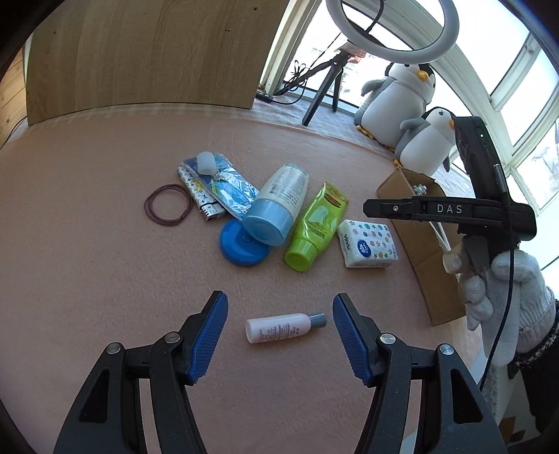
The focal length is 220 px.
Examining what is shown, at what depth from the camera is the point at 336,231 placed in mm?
260

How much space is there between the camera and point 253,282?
196mm

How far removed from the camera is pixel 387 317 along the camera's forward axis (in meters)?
0.23

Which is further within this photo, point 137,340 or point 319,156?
point 319,156

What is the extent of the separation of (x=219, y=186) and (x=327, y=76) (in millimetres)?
346

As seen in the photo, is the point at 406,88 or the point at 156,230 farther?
the point at 406,88

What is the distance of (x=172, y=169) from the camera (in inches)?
9.02

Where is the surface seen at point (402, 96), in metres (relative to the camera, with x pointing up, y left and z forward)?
(0.353, -0.303, 0.386)

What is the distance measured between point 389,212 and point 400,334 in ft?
0.51

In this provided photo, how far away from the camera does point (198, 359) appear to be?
0.221 feet

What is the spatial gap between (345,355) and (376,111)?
1.782 ft

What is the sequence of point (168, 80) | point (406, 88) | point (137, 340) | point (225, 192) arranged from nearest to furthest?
point (137, 340) < point (225, 192) < point (168, 80) < point (406, 88)

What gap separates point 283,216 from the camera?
0.20 meters

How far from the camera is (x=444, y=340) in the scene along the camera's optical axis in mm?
240

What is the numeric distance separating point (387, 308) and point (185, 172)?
29.0 centimetres

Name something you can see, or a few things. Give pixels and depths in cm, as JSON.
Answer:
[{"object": "blue disc", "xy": [240, 245], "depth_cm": 19.6}, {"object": "pink felt mat", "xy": [105, 245], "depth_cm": 15.7}, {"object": "small white bottle", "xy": [279, 327], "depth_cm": 16.4}, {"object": "blue foil packet", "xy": [231, 188], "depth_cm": 23.0}, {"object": "lighter", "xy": [202, 198], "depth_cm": 21.1}]

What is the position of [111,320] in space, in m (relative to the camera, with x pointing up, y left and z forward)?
(-0.070, 0.142, 0.130)

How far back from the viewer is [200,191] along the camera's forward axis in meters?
0.21
